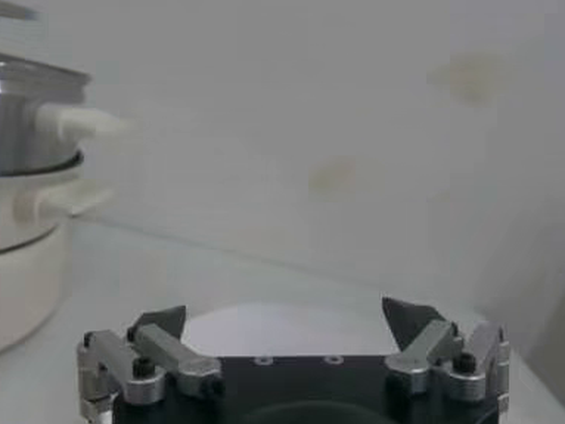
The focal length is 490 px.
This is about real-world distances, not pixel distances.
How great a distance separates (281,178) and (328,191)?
2.74 inches

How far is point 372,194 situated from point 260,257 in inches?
7.37

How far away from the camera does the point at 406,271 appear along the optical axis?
0.721m

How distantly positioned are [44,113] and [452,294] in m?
0.606

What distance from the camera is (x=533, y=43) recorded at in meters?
0.636

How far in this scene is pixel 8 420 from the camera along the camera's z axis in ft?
1.040

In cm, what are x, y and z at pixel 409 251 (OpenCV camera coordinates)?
(18.3, 5.7, 71.3)

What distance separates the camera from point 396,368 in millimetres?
158

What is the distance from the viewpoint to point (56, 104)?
34.6 centimetres

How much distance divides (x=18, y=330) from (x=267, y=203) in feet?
1.272

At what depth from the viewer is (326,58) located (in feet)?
2.130

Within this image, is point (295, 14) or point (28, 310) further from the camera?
point (295, 14)

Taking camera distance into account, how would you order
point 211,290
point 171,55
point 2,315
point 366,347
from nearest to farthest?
1. point 2,315
2. point 366,347
3. point 211,290
4. point 171,55

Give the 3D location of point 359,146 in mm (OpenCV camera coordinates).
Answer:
(106, -90, 677)

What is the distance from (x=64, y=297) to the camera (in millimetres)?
484

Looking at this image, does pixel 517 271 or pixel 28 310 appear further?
pixel 517 271

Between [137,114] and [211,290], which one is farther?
[137,114]

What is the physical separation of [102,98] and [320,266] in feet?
1.310

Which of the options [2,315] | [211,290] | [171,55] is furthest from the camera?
[171,55]

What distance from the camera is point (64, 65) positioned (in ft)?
2.189

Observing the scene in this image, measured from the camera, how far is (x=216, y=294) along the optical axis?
0.572 m

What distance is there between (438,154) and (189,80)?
1.179 ft

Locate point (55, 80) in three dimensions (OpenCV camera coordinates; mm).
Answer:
(-165, -95, 344)
